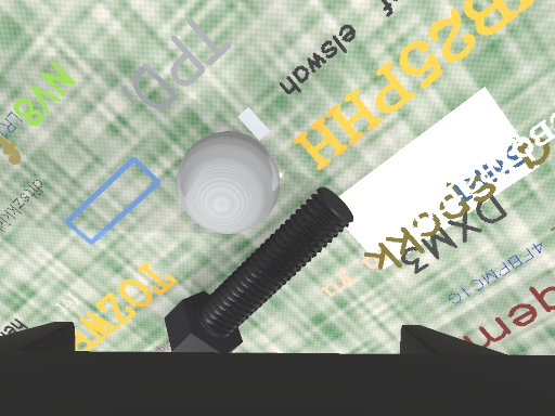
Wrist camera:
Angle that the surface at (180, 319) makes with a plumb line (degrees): 30
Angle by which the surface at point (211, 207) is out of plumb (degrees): 79
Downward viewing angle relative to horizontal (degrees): 64
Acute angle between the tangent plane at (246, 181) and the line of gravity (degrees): 54
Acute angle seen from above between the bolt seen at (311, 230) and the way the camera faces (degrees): 37
